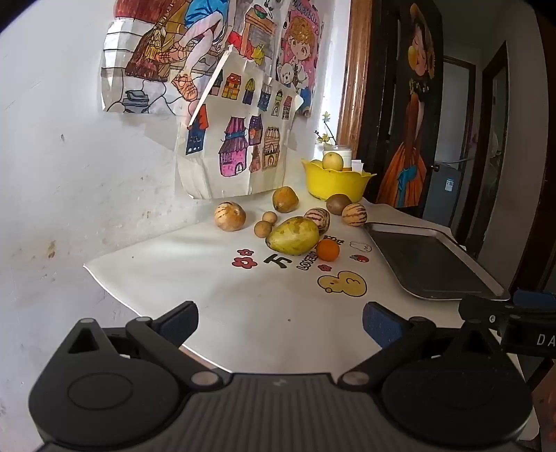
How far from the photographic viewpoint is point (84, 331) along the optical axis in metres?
0.07

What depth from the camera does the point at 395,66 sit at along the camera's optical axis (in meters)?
0.85

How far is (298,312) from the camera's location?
240 millimetres

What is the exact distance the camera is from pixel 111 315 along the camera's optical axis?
0.956 ft

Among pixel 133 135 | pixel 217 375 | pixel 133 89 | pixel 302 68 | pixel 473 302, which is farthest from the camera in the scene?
pixel 302 68

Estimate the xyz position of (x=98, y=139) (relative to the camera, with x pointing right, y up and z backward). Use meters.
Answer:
(-0.203, 0.115, -0.219)

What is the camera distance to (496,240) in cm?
118.8

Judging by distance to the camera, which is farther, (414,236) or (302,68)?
(302,68)

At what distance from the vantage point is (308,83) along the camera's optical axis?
62.2 centimetres

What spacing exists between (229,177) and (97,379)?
432mm

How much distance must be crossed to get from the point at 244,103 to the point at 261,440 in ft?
1.56

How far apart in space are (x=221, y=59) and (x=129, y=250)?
0.29 metres

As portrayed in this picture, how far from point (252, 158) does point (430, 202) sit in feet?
5.85

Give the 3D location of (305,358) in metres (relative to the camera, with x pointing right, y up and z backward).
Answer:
(0.019, -0.089, -0.185)

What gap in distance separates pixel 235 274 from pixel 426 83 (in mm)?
1472

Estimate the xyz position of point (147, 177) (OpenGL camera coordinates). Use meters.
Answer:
(-0.177, 0.087, -0.303)

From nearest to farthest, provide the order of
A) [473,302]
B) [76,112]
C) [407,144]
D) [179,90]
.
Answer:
[473,302] → [76,112] → [179,90] → [407,144]

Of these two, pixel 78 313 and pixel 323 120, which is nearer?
pixel 78 313

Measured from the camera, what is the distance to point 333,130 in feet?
2.51

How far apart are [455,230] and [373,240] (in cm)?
227.4

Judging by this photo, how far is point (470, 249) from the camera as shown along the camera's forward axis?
1.95 metres

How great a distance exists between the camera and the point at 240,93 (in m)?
0.39
